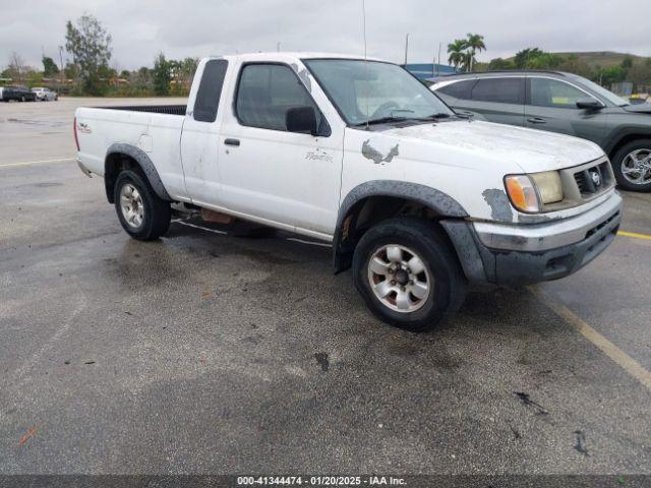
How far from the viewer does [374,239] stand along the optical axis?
3762 millimetres

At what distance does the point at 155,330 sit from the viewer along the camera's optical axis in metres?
3.82

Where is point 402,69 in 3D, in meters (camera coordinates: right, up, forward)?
(0.72, 1.64, 5.07)

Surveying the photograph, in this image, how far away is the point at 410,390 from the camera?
3066mm

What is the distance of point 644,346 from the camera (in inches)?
139

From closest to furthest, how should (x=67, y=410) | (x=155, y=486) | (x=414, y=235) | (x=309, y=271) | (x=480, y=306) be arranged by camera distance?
(x=155, y=486)
(x=67, y=410)
(x=414, y=235)
(x=480, y=306)
(x=309, y=271)

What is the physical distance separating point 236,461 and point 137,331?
1627 millimetres

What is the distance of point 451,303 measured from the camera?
138 inches

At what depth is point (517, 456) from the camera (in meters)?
2.53

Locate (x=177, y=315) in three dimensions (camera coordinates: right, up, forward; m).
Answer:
(-1.12, -0.54, 4.07)

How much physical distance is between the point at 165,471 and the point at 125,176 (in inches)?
155

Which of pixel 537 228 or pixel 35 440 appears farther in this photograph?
pixel 537 228

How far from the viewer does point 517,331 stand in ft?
12.4

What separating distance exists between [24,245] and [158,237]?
1.42 m

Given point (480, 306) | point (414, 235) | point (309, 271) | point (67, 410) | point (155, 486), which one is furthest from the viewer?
point (309, 271)

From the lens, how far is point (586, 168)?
3.63 m

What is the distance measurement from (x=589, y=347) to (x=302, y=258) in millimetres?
2733

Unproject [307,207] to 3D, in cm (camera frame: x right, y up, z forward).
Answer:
(-14, 28, 412)

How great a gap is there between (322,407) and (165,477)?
880 millimetres

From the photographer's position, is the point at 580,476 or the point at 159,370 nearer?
the point at 580,476

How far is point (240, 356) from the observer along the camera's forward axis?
3.45 metres

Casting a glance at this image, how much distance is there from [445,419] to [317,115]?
2266 millimetres

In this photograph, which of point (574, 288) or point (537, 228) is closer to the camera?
point (537, 228)
